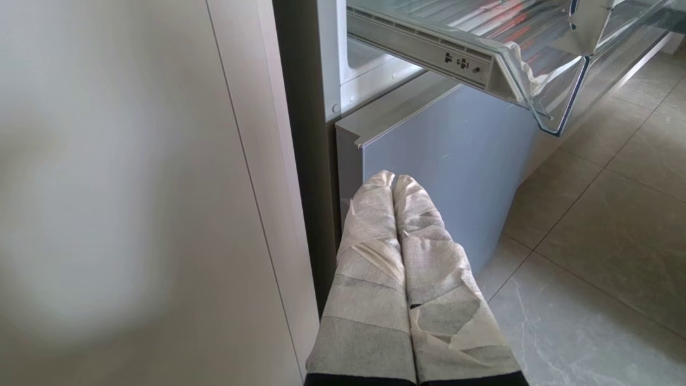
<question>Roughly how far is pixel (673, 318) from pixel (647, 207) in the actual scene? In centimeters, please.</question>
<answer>approximately 47.5 cm</answer>
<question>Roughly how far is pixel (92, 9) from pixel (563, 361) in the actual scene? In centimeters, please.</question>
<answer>approximately 124.7 cm</answer>
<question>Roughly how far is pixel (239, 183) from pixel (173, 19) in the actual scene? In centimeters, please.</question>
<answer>approximately 18.9 cm</answer>
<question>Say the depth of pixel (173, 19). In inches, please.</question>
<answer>approximately 13.3 in</answer>
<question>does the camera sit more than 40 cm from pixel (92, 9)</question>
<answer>no</answer>
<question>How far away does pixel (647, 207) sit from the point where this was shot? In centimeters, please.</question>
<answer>approximately 148.8 cm</answer>
